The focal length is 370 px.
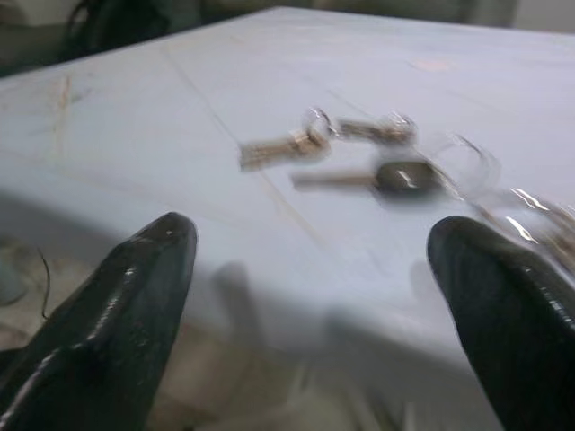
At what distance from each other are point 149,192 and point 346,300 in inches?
5.10

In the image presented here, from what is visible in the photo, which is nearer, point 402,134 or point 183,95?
point 402,134

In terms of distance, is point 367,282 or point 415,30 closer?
point 367,282

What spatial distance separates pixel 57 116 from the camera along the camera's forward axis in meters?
0.302

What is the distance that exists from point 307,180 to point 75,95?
0.262 meters

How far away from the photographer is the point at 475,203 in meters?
0.206

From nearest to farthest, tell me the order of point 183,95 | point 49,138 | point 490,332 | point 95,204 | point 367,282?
point 490,332, point 367,282, point 95,204, point 49,138, point 183,95

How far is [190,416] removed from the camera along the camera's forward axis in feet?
2.726

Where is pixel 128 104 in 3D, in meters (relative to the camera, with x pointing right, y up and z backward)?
(-0.145, 0.100, -0.334)

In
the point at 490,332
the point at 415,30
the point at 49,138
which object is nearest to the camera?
the point at 490,332

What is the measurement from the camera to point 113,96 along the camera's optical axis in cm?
35.0

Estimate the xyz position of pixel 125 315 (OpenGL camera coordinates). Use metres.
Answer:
(-0.028, -0.018, -0.062)

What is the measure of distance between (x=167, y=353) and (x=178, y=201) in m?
0.133

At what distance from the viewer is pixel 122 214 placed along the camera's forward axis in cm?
20.1

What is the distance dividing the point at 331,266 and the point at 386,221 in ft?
0.158

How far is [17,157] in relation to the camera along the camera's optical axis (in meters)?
0.241

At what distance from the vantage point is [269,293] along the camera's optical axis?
0.167 meters

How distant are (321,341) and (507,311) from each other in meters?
0.104

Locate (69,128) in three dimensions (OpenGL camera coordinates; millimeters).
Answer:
(-168, 66, -281)

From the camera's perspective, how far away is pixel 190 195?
8.30 inches

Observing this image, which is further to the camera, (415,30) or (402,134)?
(415,30)

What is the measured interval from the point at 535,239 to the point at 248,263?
144 mm

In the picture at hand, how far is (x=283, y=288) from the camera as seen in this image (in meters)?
0.166
